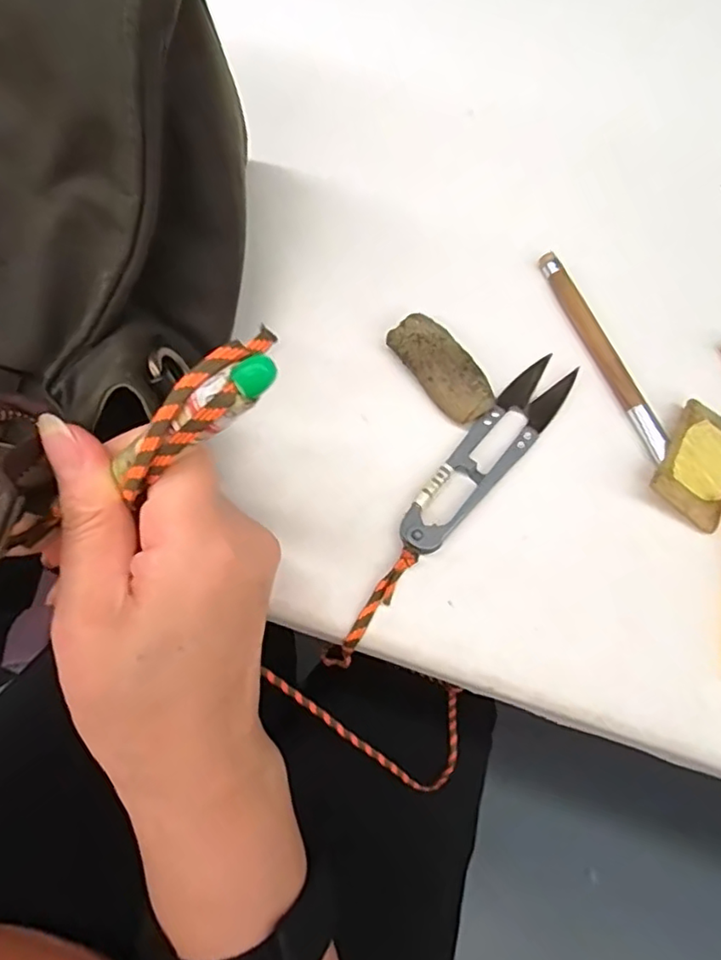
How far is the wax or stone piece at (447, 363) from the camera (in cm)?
25.1
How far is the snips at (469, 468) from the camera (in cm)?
24.3
